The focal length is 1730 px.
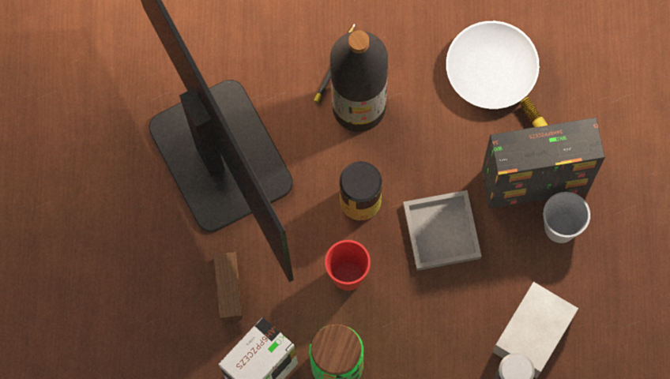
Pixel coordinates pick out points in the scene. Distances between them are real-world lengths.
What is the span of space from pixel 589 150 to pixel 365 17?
486 mm

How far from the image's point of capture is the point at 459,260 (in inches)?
107.59

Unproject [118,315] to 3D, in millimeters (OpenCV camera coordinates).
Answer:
(-344, 200, 2734)

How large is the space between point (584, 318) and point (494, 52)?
0.46m

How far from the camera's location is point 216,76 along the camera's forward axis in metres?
2.84

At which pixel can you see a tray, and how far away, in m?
(442, 230), 2.760 m

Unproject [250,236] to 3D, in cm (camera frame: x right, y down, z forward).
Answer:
(-13.6, 7.5, 276.5)

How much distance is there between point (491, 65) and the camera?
9.289ft

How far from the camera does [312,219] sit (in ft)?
9.09

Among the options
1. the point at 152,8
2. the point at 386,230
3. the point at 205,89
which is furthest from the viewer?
the point at 386,230

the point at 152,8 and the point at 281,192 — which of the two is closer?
the point at 152,8

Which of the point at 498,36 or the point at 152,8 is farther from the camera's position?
the point at 498,36

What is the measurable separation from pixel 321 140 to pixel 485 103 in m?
0.27

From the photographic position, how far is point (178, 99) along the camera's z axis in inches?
111.33

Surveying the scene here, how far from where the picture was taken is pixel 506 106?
2.78 metres

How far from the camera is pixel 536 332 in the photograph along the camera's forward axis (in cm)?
265.3

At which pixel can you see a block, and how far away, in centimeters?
(227,286), 271.8 centimeters

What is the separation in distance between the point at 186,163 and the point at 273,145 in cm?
14.4

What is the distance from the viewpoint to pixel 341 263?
2.75 m
